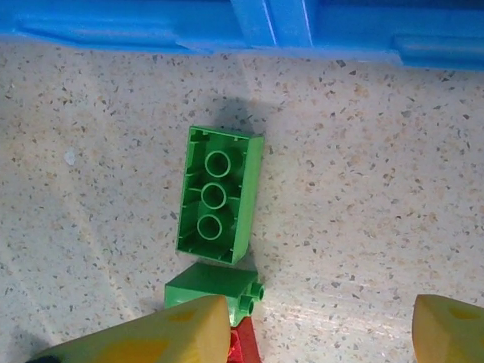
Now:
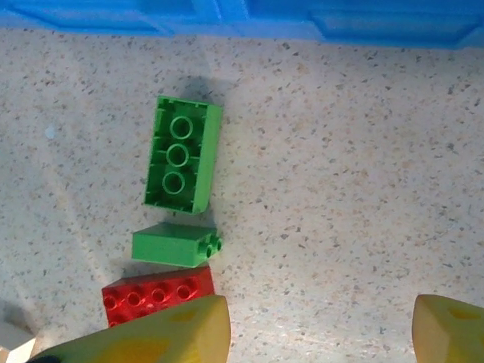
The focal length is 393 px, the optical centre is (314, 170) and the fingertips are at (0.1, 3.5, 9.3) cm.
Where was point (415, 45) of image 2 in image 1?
out of view
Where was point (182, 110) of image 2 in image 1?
[218, 143]
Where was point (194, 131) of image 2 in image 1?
[233, 168]
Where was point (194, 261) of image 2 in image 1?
[236, 319]
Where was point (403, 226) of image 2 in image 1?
[477, 280]
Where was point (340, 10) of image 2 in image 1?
[434, 36]
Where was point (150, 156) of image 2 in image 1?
[182, 194]
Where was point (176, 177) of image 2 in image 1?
[213, 220]
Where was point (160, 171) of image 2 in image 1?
[194, 211]
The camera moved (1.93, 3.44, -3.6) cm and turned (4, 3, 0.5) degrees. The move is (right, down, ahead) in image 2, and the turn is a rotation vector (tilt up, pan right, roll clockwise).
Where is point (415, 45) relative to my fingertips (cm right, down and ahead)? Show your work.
Same point in image 1: out of view, so can't triangulate
Depth ≈ 19.9 cm
Right of the camera = (x - centre x) * depth / focal length = (415 - 314) * 19.9 / 393 = 5.1 cm
Down from the camera = (y - centre y) * depth / focal length = (45 - 170) * 19.9 / 393 = -6.3 cm
Offset = (right, down, depth) - fingertips = (5.1, -6.3, 19.9) - (0.1, 3.5, 9.3) = (5.0, -9.8, 10.6) cm
Between the fingers? no
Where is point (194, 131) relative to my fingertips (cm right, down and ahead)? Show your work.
Same point in image 1: (233, 168)
Lens distortion: small
With the camera's turn undone = (233, 168) rotated by (-4, -3, -0.5) degrees = (211, 196)
Parallax in y = 196 - 131 = 65 px
Pixels from centre = 196 - 170 = 26 px
Depth = (focal length * move down - pixels from centre * move ahead) / parallax = (393 * 3.44 - 26 * (-3.6)) / 65 = (1351.92 - (-93.6)) / 65 = 1445.52 / 65 = 22.2 cm
Right of the camera = (x - centre x) * depth / focal length = (194 - 314) * 22.2 / 393 = -6.8 cm
Down from the camera = (y - centre y) * depth / focal length = (131 - 170) * 22.2 / 393 = -2.2 cm
Offset = (right, down, depth) - fingertips = (-6.8, -2.2, 22.2) - (0.1, 3.5, 9.3) = (-6.9, -5.7, 12.9) cm
Between the fingers? no
